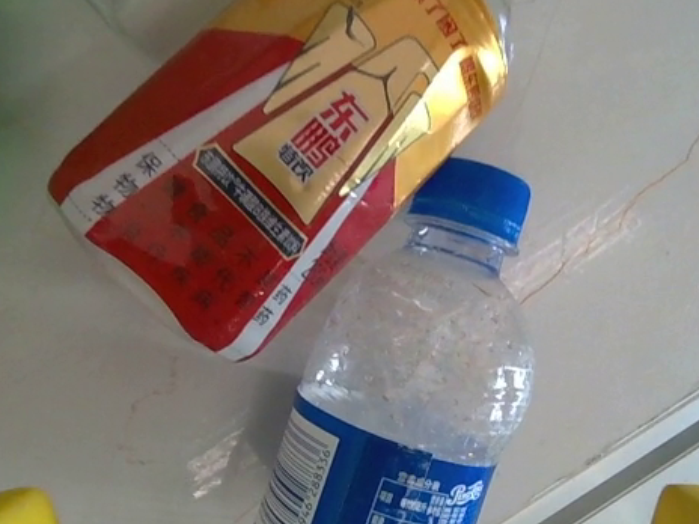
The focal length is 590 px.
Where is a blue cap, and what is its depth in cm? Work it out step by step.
Location: (481, 196)
Endpoints: (464, 224), (482, 164)
Apparent span = sqrt((482 - 464)^2 + (224 - 164)^2) = 63 px
Real span: about 1.6 cm
Depth = focal length * real span / apparent span = 590 * 1.6 / 63 = 15.0 cm
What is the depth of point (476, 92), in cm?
12.8
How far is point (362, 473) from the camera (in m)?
0.13
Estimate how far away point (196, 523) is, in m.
0.19
